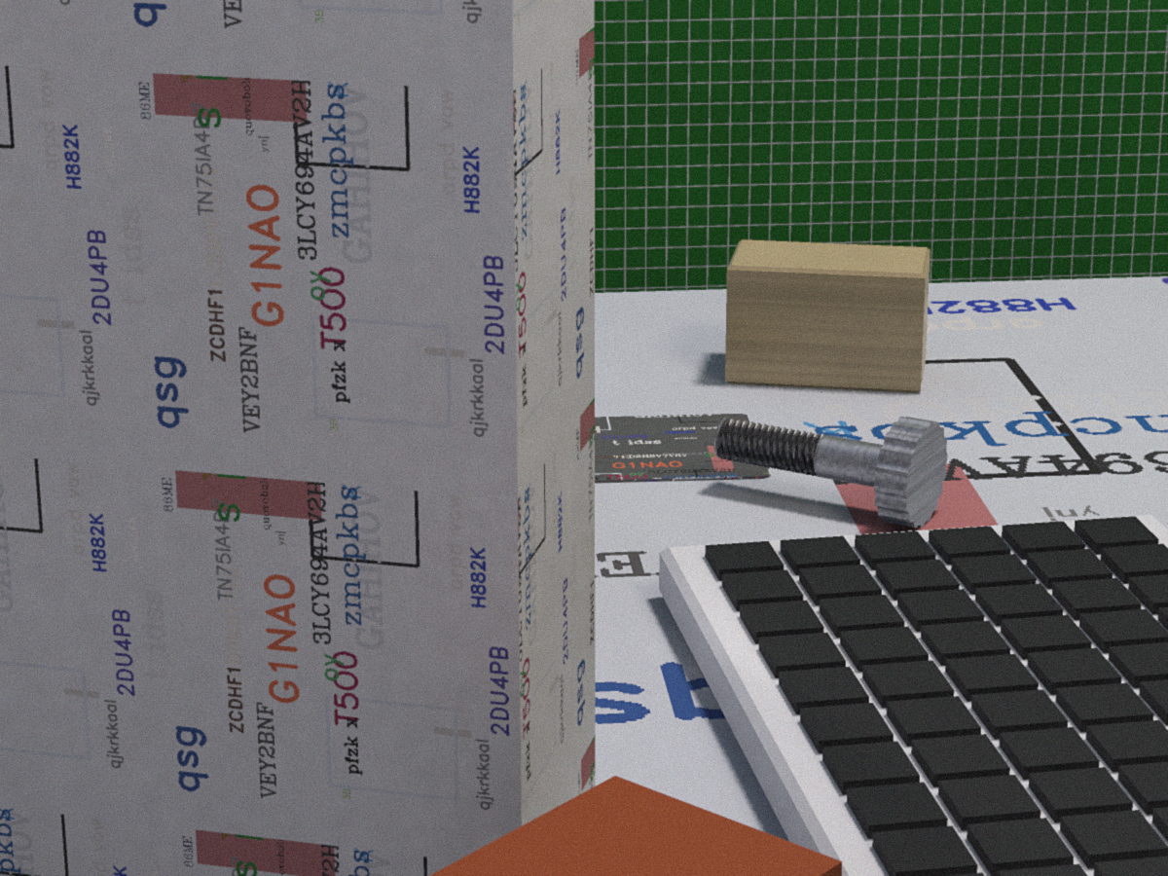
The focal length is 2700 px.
What is the depth value of the bolt at (886, 467), in cm?
=> 70.8cm
How far off is the block at (827, 315) from whoever took this picture, in cm?
=> 82.2cm
Which one is less deep in the scene, the point at (746, 264) or the point at (179, 460)?
=> The point at (179, 460)
Between the point at (422, 804) and the point at (752, 234), which is further from where the shot was taken?
=> The point at (752, 234)
From where the camera sits, does the point at (812, 394) lie nearer than the point at (587, 151)? Reply YES or NO.
=> NO
